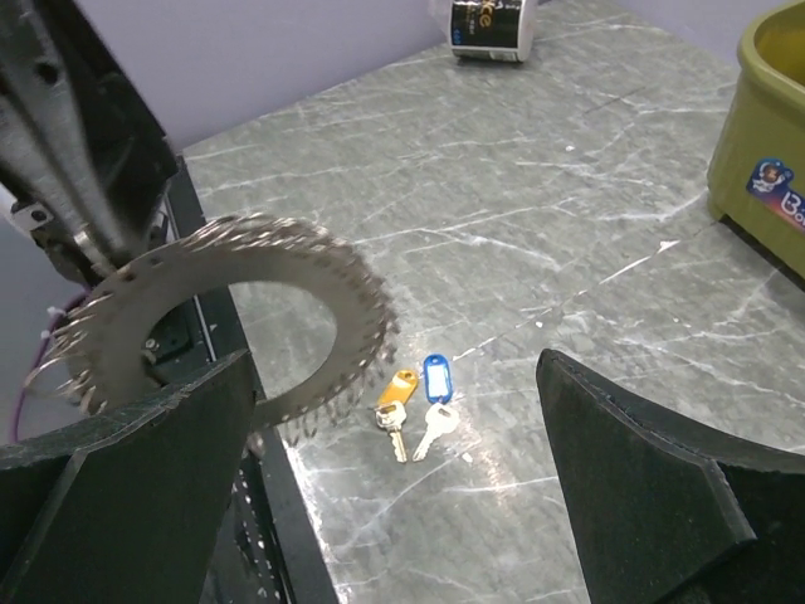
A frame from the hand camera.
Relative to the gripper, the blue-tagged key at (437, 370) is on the right.
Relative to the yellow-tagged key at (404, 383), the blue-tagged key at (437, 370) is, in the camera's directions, 0.029 metres to the right, 0.010 metres up and 0.005 metres forward.
